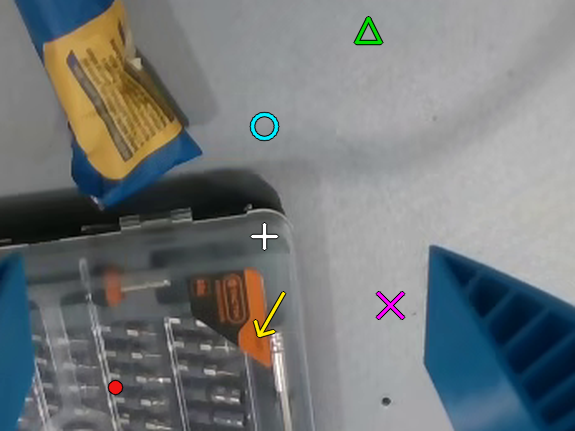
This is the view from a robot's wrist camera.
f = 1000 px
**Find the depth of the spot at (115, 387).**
It's about 0.357 m away.

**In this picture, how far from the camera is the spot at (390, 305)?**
Maybe 0.376 m.

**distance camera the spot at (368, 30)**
Close to 0.337 m.

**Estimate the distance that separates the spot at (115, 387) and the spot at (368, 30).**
Roughly 0.153 m in a straight line.

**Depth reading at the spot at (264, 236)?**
Estimated at 0.341 m.

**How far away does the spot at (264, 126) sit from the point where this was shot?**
Approximately 0.346 m.

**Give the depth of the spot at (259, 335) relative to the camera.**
Looks like 0.348 m.

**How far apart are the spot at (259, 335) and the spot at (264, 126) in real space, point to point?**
Estimated: 0.073 m.

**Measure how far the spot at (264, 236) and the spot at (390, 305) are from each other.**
They're about 0.063 m apart.

